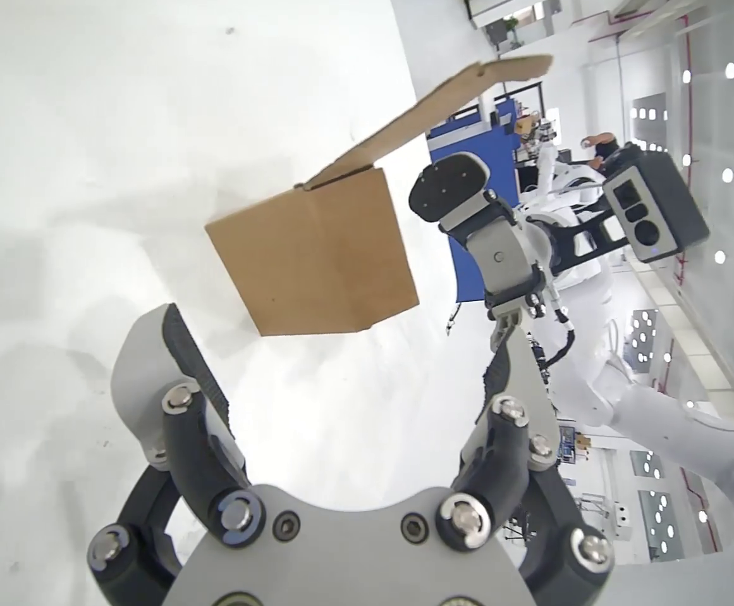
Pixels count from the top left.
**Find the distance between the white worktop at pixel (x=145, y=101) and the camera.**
The depth is 14.9 centimeters.

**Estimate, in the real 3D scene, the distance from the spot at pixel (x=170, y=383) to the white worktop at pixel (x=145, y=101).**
Around 16.1 centimeters, point to point.

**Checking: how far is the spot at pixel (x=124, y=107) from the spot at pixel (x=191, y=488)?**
Around 18.1 centimeters, point to point.

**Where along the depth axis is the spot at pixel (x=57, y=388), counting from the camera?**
Estimated at 10.9 centimeters.

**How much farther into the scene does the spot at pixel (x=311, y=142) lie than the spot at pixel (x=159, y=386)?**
About 20.1 centimeters further away.

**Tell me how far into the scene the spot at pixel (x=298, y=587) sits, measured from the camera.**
Looks like 4.8 centimeters.

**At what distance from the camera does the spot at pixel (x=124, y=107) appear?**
The depth is 14.1 centimeters.

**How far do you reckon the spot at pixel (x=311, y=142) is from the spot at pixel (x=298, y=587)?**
Around 30.3 centimeters.

